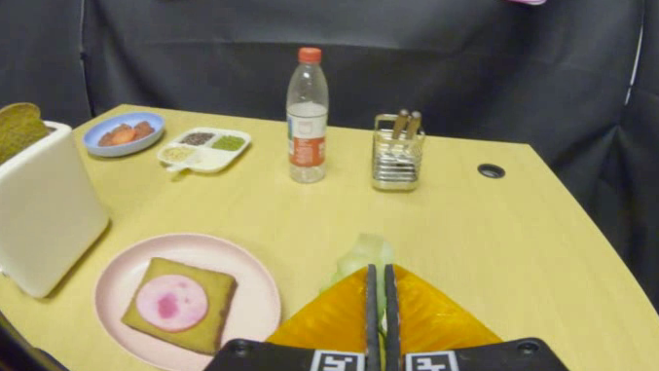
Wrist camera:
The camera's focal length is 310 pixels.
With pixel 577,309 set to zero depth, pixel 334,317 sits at -0.143 metres.
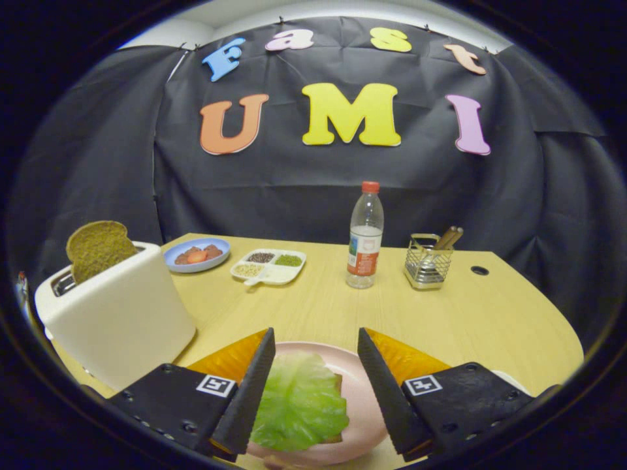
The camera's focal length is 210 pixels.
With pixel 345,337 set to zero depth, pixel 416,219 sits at 0.415 metres.
